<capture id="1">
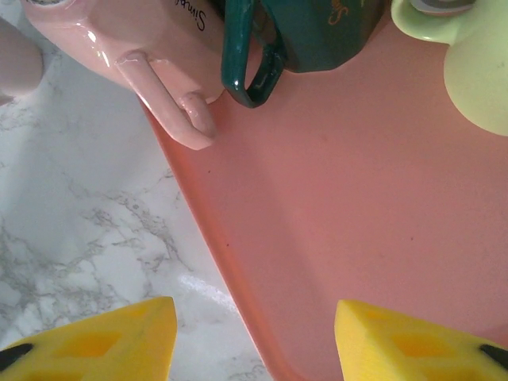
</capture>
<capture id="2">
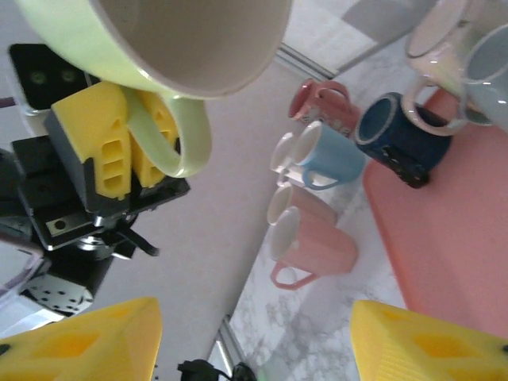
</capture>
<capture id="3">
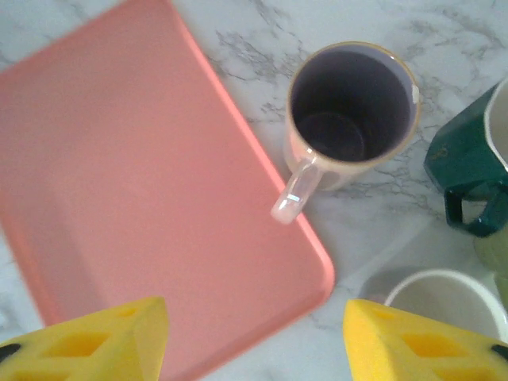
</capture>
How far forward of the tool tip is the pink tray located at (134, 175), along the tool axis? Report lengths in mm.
231
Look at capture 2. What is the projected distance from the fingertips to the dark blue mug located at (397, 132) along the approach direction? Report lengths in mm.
297
